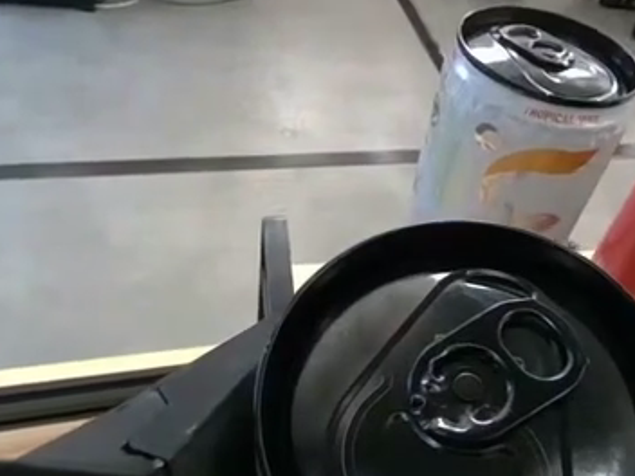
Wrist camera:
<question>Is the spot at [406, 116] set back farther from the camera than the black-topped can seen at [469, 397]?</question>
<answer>Yes.</answer>
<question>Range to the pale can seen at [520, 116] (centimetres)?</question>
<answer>The range from the camera to the pale can seen at [520, 116] is 14.6 centimetres.</answer>
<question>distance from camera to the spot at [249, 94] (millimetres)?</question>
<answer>The spot at [249, 94] has a depth from the camera of 2231 millimetres.</answer>
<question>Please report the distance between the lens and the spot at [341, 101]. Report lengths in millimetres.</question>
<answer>The depth of the spot at [341, 101] is 2249 millimetres.</answer>
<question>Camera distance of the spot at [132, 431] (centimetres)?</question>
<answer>The depth of the spot at [132, 431] is 6.6 centimetres.</answer>
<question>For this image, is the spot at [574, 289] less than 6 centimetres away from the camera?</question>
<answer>No.</answer>
